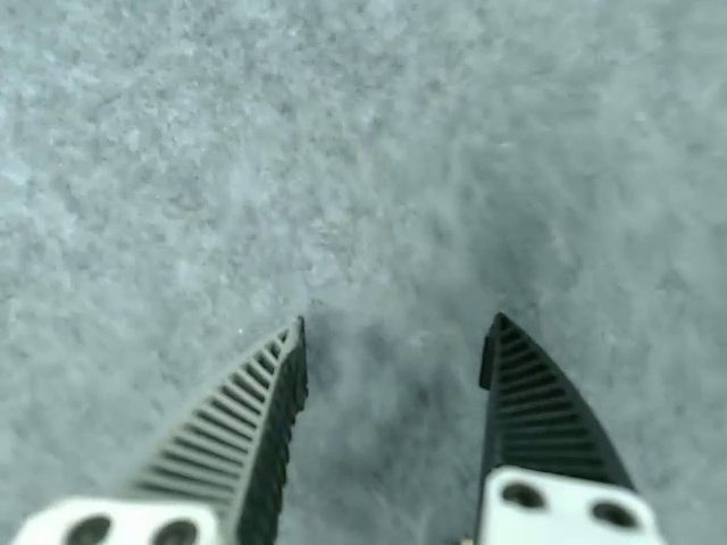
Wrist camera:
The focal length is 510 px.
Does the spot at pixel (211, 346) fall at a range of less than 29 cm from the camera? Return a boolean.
true

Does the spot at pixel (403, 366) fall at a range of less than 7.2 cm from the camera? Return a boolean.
false

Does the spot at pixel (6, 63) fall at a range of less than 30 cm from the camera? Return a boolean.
true

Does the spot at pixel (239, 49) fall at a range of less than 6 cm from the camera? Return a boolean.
false

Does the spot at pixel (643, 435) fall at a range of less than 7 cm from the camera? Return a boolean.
false

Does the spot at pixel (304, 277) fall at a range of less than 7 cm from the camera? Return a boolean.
false

